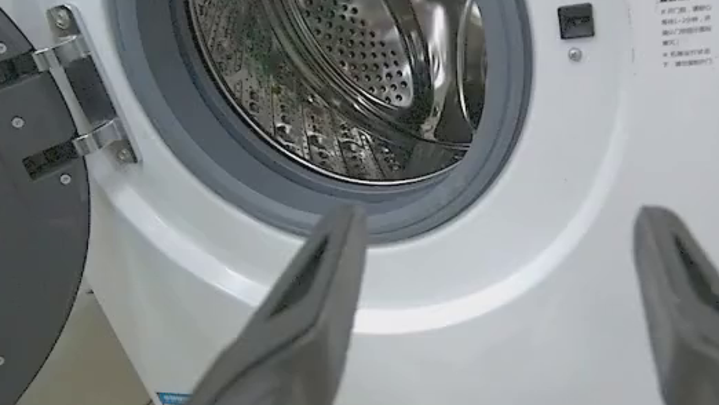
Comparing how far point column 397, row 126 and the washing machine at column 518, row 320 are from the camera, the farther is point column 397, row 126.
The depth at point column 555, row 53 is 0.433 m.
Seen from the camera, point column 174, row 29 lies at a depth of 0.602 m.
In this image, the depth of point column 518, row 329 is roughly 0.538 m.
The distance from the camera to point column 331, row 57 exceeds that to point column 121, row 28 by 0.254 m.
The z-distance from the camera to point column 540, row 386 is 0.560 m.
